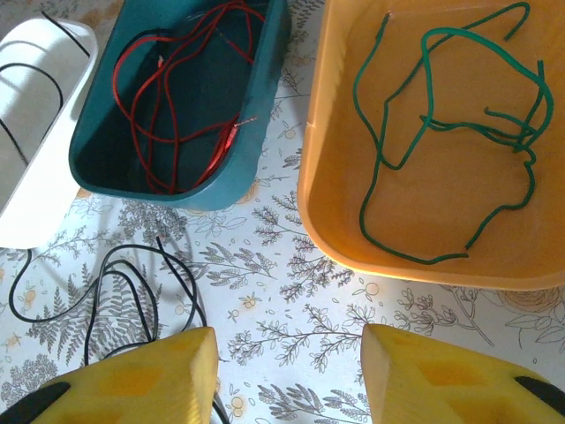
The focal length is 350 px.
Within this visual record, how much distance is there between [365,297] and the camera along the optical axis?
246mm

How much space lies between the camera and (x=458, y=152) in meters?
0.251

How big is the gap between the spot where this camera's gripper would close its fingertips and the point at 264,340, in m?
0.179

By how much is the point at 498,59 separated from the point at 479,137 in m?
0.067

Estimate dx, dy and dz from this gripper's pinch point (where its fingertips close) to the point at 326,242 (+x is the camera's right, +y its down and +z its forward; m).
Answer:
(0.023, -0.018, 0.108)

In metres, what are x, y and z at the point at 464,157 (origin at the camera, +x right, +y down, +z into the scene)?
(0.130, -0.039, 0.248)

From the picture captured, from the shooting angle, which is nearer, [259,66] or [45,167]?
[259,66]

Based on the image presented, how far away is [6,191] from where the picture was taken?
1.319ft

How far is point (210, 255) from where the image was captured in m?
0.296

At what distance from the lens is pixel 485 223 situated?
0.742 feet

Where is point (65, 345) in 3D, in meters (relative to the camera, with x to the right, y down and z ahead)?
(-0.204, 0.125, 0.317)

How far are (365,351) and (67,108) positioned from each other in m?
0.339

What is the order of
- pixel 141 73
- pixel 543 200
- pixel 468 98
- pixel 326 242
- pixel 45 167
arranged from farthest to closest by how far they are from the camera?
pixel 141 73 > pixel 45 167 > pixel 468 98 > pixel 543 200 > pixel 326 242

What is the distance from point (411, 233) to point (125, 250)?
0.839 ft

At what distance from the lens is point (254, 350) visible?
0.856 ft

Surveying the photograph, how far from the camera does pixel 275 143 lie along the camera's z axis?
1.006 feet

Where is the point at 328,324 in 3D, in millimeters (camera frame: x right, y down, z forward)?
(32, 82, 249)

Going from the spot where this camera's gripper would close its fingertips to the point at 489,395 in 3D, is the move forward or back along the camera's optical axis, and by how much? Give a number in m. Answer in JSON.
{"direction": "back", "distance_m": 0.035}

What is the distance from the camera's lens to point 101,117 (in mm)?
314

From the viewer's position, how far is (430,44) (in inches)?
11.04

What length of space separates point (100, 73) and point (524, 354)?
1.285 ft

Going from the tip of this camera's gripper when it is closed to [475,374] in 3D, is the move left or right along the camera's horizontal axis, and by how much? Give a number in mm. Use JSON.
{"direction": "right", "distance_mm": 35}

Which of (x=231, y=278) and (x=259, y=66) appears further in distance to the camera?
(x=231, y=278)

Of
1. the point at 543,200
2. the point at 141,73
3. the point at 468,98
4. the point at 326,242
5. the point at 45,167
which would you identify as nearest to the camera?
the point at 326,242

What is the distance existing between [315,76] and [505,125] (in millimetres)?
141

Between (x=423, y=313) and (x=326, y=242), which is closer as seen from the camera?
(x=326, y=242)

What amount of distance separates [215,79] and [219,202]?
14.7 centimetres
